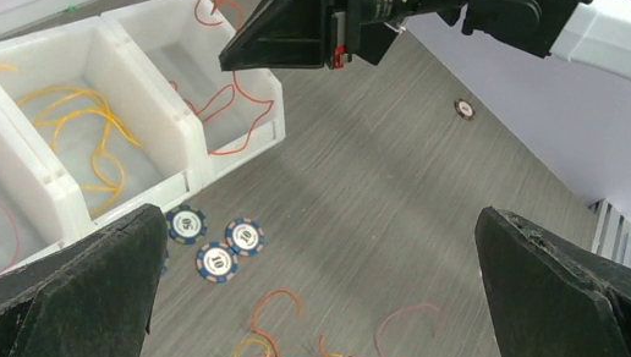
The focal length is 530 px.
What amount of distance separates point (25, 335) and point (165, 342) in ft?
1.327

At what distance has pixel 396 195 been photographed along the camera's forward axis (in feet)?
2.198

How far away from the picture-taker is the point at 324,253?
576 millimetres

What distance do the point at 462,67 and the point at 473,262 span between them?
0.359 metres

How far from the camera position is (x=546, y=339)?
0.339 feet

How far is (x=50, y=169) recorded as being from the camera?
0.402m

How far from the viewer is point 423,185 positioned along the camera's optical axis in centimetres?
70.1

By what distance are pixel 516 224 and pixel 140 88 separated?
1.392 feet

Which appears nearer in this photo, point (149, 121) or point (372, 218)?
point (149, 121)

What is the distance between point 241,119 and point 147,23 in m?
0.141

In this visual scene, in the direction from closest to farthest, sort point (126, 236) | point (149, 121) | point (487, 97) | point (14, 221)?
point (126, 236) < point (14, 221) < point (149, 121) < point (487, 97)

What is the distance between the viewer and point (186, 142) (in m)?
0.476

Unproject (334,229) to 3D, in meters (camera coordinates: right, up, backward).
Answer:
(0.022, -0.056, -0.597)

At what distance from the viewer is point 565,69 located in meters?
0.806

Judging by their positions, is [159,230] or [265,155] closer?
[159,230]

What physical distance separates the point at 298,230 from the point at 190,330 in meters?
0.157

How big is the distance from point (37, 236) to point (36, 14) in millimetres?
262

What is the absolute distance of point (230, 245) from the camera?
528 mm

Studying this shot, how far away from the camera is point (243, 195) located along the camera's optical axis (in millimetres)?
564

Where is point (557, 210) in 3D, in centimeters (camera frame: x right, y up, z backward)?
(38.1, -5.1, -81.8)

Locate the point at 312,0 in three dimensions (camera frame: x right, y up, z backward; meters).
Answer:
(-0.002, 0.132, -0.385)

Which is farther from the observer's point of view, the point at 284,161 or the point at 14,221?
the point at 284,161

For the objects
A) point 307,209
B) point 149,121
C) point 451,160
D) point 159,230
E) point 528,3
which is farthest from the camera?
point 451,160
